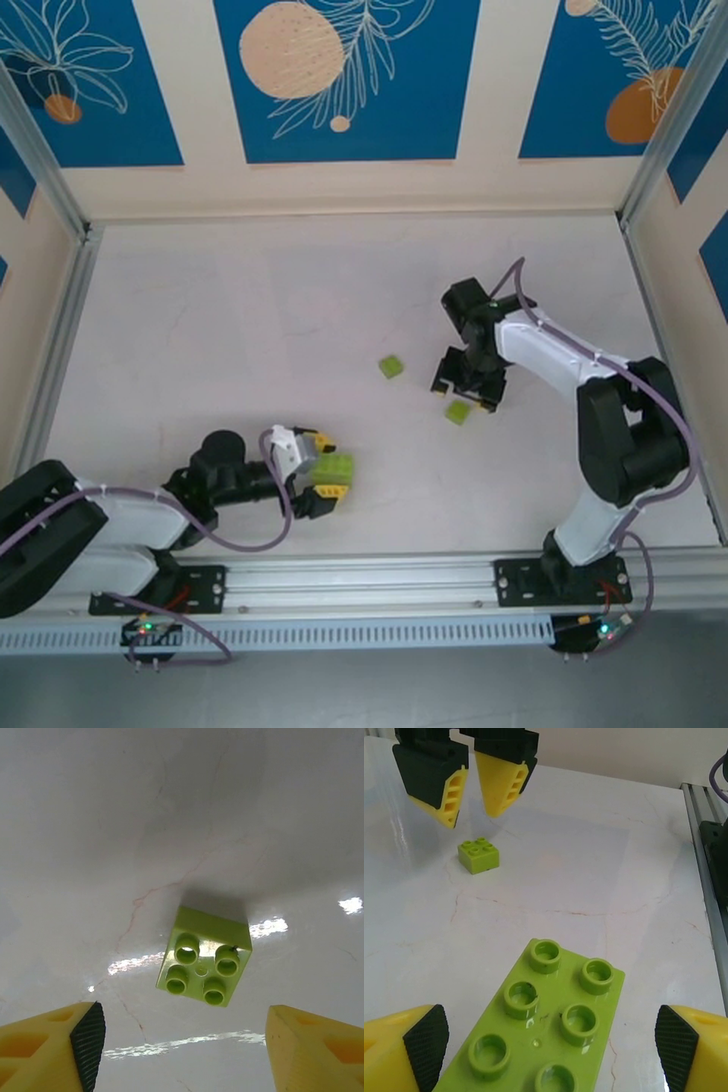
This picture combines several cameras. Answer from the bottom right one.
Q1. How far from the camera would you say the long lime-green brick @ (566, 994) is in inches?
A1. about 3.5 inches

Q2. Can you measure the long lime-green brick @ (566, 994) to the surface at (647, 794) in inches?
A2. about 21.0 inches

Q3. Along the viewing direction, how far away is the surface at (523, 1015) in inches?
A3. about 3.2 inches

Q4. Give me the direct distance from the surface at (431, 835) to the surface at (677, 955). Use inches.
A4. about 11.8 inches

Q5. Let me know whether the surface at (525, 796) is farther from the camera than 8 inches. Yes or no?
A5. yes

